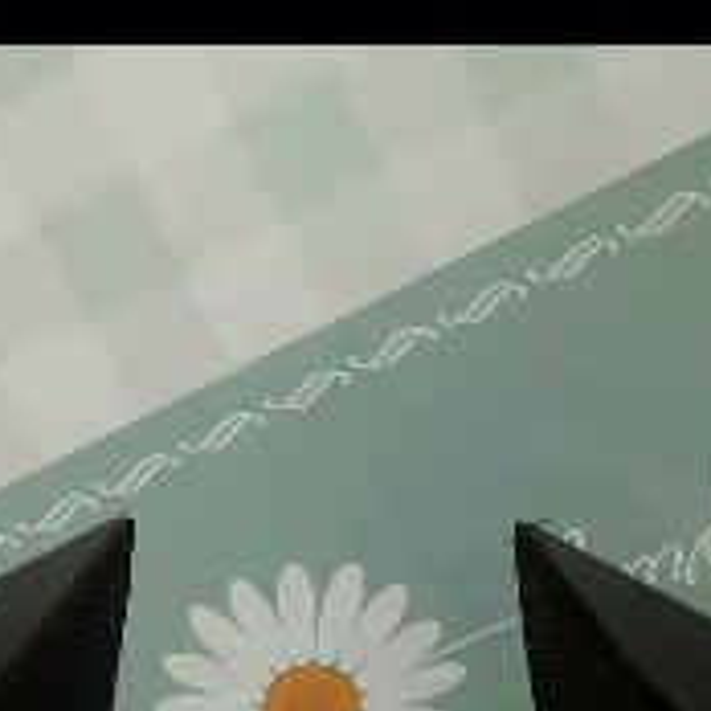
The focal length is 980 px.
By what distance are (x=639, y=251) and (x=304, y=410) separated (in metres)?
0.132

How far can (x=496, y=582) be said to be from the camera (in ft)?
1.208

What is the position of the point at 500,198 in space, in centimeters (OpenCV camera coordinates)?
(5.1, -5.5, 34.8)

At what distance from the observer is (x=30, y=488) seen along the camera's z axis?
361 millimetres

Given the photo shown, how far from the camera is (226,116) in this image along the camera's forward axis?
1.123 ft

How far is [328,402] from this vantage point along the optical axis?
0.357 metres

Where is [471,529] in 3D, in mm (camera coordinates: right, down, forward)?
(43, 65, 365)

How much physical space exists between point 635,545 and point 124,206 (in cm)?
22.4

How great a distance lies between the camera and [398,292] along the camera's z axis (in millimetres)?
352

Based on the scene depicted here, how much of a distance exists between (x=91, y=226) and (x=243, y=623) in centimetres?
15.7

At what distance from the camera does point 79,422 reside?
0.357m

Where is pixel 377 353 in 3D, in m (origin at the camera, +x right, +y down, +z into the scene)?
(0.008, -0.001, 0.355)

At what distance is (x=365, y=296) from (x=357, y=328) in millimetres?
12

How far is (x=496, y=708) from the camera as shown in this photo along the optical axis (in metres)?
0.376

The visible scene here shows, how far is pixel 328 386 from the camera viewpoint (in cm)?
35.6

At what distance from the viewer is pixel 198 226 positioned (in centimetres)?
34.8

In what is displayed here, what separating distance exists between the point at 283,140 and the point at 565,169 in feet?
0.323

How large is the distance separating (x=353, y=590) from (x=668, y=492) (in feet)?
0.402
